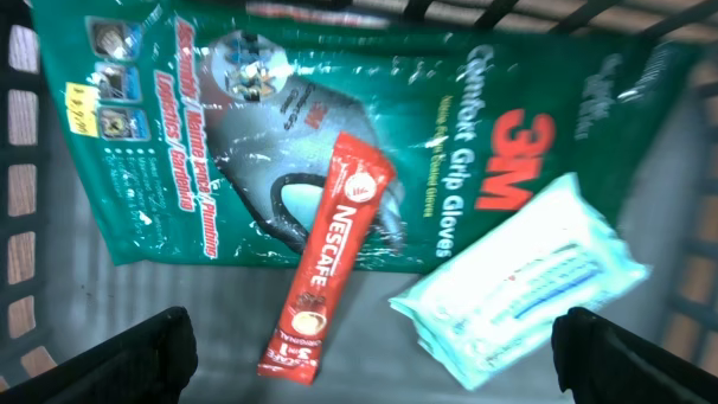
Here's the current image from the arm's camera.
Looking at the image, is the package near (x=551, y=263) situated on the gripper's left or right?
Right
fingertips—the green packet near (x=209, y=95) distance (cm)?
Around 13.0 centimetres
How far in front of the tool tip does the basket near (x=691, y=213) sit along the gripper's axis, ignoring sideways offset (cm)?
Around 11.7 centimetres
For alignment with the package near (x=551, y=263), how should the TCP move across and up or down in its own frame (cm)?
Right: 8.9 centimetres / down: 4.8 centimetres
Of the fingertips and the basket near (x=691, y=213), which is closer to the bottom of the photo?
The fingertips
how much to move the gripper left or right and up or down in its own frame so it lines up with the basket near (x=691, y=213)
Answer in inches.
Right: 7.0 inches / down: 1.3 inches
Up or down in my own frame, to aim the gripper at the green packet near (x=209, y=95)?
Up
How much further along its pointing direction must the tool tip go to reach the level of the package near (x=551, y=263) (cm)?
Around 9.1 centimetres
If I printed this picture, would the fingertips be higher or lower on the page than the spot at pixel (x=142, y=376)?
Higher
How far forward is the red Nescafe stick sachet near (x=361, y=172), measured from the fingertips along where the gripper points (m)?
Around 0.102 metres
